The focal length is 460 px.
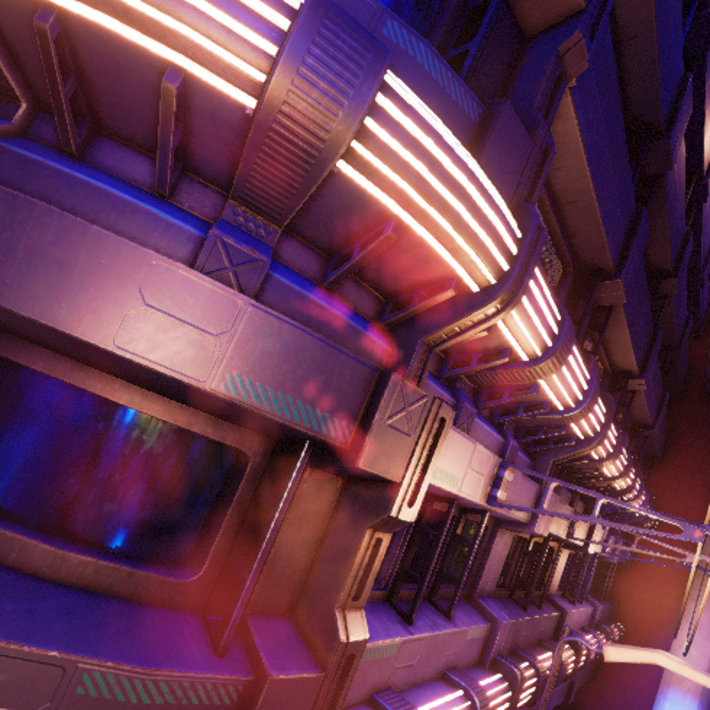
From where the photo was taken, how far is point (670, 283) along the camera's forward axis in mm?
12744

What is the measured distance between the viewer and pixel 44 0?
281cm

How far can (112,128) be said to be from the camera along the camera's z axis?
134 inches

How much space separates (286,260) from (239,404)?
4.35 feet

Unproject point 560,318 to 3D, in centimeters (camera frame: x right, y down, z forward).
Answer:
(226, -39, 507)

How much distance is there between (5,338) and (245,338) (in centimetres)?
170

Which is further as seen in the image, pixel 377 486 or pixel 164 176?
pixel 377 486

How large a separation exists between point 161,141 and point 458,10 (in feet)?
10.2

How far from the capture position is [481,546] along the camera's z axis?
7.55m

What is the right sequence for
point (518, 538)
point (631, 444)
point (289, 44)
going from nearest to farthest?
point (289, 44) < point (518, 538) < point (631, 444)

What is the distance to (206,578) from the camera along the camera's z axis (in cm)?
341

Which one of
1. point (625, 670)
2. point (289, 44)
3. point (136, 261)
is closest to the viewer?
point (289, 44)

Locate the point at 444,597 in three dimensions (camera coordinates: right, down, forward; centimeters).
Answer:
(137, 373, 681)

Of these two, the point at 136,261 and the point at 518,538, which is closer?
the point at 136,261

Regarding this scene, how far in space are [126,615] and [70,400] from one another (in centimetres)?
154

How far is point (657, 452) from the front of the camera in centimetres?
1852

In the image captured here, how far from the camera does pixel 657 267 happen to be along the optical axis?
12.4 m

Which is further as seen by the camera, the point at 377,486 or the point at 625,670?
the point at 625,670

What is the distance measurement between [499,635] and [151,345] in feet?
23.3

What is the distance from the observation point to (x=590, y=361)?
7961mm

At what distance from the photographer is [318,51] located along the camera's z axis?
2.72 meters

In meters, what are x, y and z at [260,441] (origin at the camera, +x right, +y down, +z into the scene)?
(-0.73, 0.68, 3.59)

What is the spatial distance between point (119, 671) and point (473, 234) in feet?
12.2
